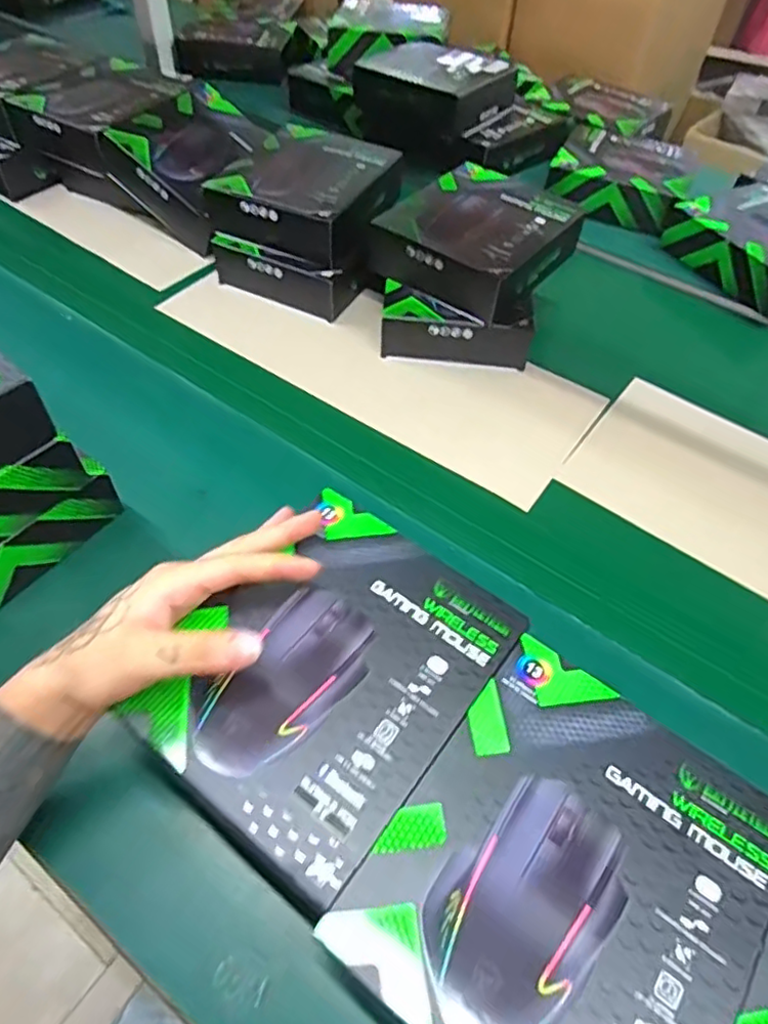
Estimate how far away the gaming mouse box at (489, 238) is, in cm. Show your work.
Edges: (395, 205), (550, 274)
Real size ~ 18.3 cm
Apparent size = sqrt((550 - 395)**2 + (274 - 205)**2) = 170 px
Focal length ~ 630 px
Depth = focal length * real size / apparent size = 630 * 18.3 / 170 = 67.8 cm
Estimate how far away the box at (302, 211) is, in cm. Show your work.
Edges: (202, 194), (398, 194)
Real size ~ 22.5 cm
Apparent size = 398 - 202 = 196 px
Depth = focal length * real size / apparent size = 630 * 22.5 / 196 = 72.3 cm
